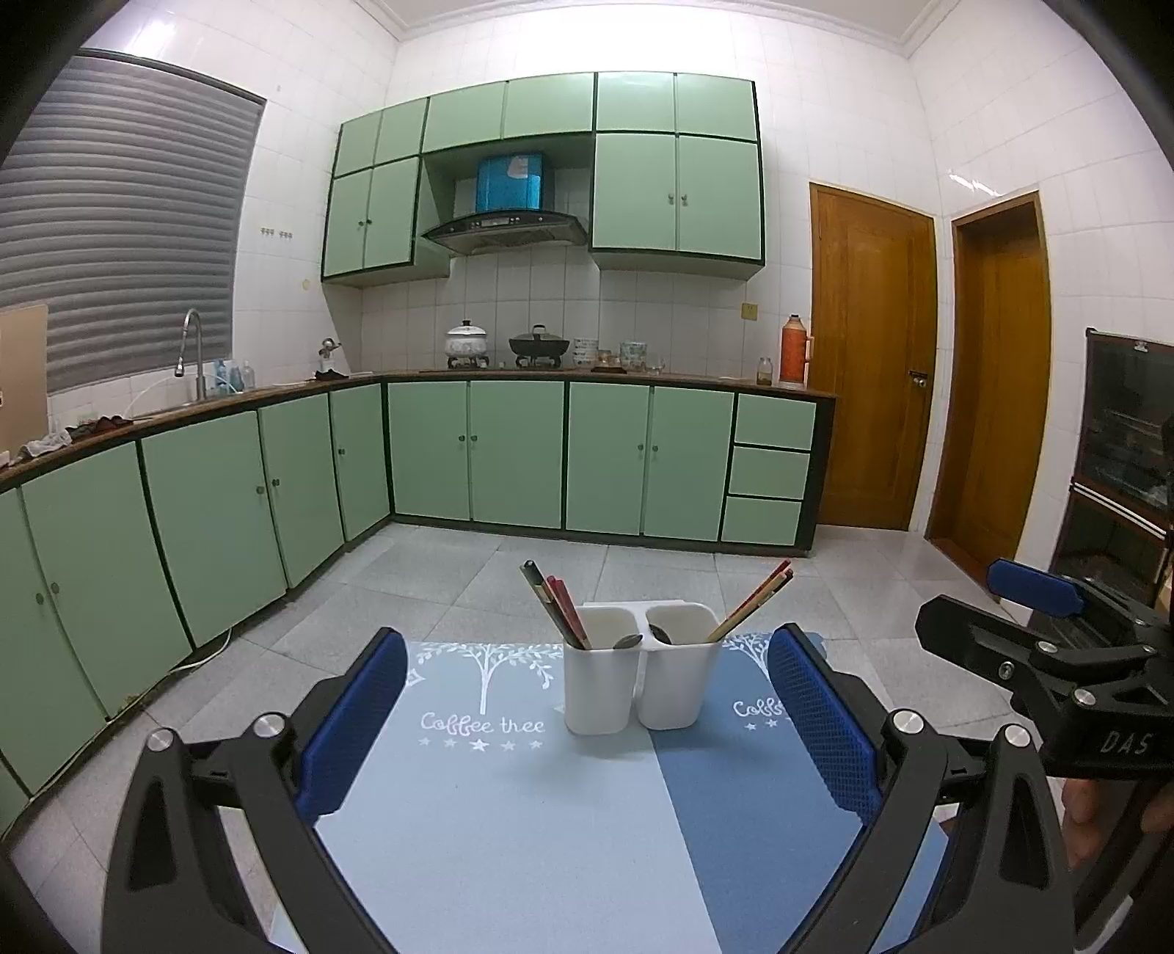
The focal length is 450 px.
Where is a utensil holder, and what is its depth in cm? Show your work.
Position in the image: (596, 677)
Endpoints: (564, 670), (636, 670)
Size in the image = 636 - 564 = 72 px
True size ≈ 6.5 cm
Depth = focal length * true size / size in the image = 450 * 6.5 / 72 = 40.6 cm
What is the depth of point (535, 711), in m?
0.45
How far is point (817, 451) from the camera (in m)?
1.83
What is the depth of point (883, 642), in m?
1.33
